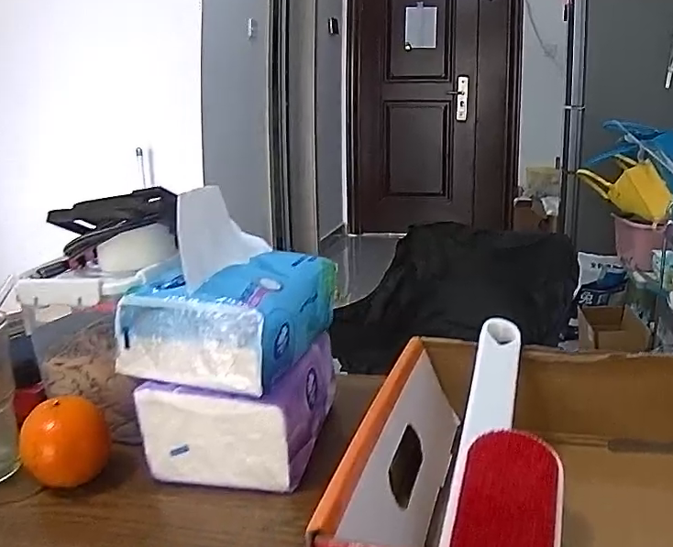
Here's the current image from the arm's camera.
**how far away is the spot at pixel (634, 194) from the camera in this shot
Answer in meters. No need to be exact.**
About 2.40 m.

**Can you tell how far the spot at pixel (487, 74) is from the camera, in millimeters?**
About 4397 mm.

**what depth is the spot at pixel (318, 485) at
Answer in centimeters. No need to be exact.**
About 41 cm.

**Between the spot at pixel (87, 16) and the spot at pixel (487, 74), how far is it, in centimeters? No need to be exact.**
About 270 cm.

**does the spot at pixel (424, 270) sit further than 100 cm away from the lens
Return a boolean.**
True

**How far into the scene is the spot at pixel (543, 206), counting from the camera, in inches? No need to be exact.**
About 164 in.

